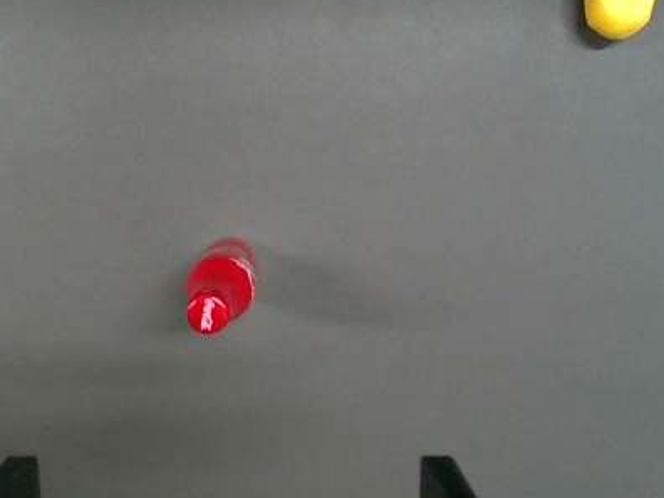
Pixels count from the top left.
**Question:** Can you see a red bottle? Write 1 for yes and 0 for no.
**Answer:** 1

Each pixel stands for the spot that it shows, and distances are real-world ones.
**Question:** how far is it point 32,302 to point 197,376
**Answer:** About 6.7 inches

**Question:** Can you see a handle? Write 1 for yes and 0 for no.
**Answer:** 0

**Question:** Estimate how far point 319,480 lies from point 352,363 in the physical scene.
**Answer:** About 4.9 inches

